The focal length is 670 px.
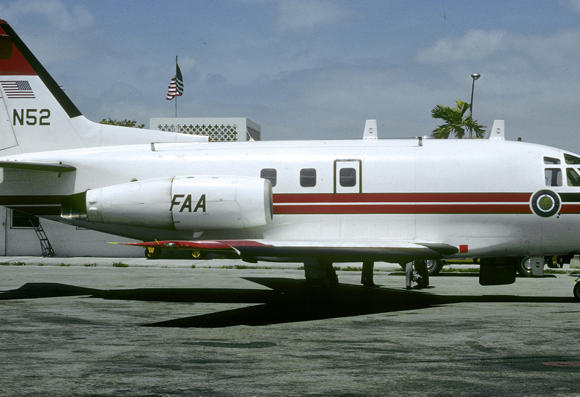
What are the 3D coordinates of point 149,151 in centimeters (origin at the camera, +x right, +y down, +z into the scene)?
(-334, -113, 1616)

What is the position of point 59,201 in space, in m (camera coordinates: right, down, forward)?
(-5.45, 0.07, 16.18)

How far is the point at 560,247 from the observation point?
47.7 ft

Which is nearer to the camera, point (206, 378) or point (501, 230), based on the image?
point (206, 378)

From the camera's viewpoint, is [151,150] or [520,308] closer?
[520,308]

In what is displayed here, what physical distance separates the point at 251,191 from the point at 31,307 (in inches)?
197

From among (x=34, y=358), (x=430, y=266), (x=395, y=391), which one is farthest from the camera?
(x=430, y=266)

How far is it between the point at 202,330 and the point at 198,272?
13.5m

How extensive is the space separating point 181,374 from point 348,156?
8.30 metres

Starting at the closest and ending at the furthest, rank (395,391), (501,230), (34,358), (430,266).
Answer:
1. (395,391)
2. (34,358)
3. (501,230)
4. (430,266)

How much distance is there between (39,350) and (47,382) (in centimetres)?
210

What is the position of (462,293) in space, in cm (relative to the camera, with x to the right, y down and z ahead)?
(445, 245, 1724)

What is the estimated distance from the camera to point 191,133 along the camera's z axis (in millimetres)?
35340

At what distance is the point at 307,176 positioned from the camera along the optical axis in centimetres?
1501

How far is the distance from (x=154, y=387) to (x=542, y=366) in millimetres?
4464

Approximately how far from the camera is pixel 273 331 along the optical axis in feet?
35.7

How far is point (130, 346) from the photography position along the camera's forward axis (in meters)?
9.54

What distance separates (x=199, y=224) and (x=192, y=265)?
14137 millimetres

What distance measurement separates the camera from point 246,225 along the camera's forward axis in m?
14.5

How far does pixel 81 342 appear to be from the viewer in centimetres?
981

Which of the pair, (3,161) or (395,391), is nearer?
(395,391)

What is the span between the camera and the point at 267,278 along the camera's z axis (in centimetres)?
2131

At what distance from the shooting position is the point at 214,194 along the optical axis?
14480mm
